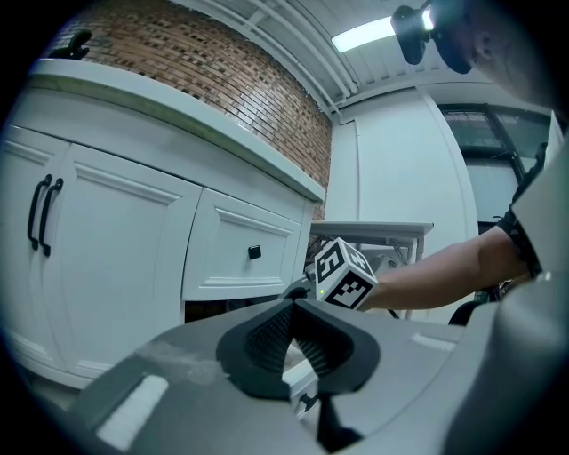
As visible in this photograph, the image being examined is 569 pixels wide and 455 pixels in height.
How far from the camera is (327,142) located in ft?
4.564

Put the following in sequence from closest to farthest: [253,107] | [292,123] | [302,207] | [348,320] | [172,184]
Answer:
[348,320] → [172,184] → [302,207] → [253,107] → [292,123]

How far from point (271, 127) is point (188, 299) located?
1115mm

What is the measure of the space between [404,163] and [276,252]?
135.4 centimetres

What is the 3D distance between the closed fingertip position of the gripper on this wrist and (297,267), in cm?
31.0

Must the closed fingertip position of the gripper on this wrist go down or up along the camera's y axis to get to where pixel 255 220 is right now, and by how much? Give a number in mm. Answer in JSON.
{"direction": "up", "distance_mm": 72}

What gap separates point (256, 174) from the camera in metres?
0.307

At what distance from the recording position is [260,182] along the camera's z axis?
1.039ft

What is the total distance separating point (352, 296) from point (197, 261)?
0.264 m

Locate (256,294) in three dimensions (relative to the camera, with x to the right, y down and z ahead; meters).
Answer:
(-0.075, 0.166, 0.314)

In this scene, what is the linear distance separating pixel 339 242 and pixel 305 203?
26.4 centimetres

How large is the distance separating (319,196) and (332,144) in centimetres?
142.9

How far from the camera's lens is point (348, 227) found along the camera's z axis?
634 mm

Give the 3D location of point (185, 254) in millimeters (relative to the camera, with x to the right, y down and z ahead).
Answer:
(-183, 47, 208)

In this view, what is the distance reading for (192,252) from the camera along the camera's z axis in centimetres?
21.7

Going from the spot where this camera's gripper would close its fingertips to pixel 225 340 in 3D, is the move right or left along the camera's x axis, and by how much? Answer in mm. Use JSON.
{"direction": "left", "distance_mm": 35}

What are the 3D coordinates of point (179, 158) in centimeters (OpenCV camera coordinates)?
(-19.5, -12.9, 19.0)

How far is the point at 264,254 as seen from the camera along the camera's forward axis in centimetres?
33.1

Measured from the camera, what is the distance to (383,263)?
22.25 inches

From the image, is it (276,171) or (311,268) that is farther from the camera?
(276,171)

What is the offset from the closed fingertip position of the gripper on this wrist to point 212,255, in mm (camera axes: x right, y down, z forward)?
(-153, -1, 134)

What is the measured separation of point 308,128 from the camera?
3.777 ft

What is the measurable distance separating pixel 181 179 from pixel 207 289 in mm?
214

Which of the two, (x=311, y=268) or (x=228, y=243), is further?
(x=228, y=243)

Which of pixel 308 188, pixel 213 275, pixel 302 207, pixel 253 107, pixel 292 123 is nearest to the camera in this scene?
pixel 213 275

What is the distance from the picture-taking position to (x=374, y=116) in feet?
3.647

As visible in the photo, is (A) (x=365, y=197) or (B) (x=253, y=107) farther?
(A) (x=365, y=197)
